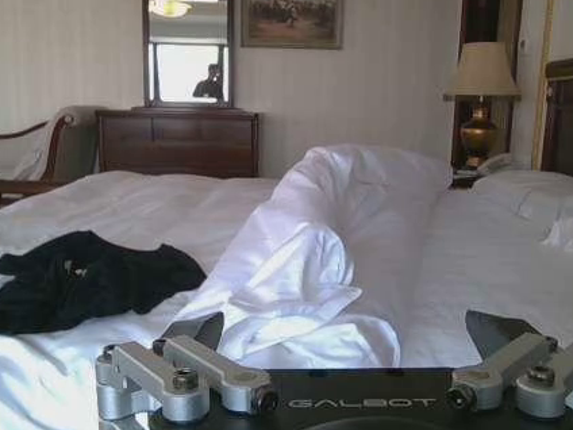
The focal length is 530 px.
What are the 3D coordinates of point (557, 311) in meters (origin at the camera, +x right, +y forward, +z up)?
(0.520, 0.997, -0.186)

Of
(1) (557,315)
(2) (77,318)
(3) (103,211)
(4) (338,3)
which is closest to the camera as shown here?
(2) (77,318)

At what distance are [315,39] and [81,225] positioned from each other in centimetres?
305.0

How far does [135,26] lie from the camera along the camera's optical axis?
4.092 meters

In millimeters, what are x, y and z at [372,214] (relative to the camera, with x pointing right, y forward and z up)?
(188, 1157, 2)

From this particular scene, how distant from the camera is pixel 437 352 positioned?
851mm

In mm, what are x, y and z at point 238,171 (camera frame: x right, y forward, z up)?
(-338, 3839, 316)

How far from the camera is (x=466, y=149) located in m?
3.021

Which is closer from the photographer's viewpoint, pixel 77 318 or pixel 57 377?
pixel 57 377

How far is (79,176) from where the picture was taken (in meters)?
3.920

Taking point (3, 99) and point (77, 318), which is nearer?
point (77, 318)

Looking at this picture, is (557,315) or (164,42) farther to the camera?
(164,42)

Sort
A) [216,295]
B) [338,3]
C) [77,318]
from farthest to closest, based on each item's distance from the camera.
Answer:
[338,3]
[77,318]
[216,295]

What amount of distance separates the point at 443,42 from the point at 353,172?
3389 mm

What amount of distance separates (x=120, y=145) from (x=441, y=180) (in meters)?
2.550

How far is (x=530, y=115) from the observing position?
2.790 metres

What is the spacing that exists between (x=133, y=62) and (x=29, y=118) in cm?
93.1

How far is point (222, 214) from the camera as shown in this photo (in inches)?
63.70

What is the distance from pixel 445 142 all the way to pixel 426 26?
36.25 inches

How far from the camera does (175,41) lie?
4.089 metres

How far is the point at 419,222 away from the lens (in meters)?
1.319

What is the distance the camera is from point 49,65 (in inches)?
163.87

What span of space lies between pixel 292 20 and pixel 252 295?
12.253 ft
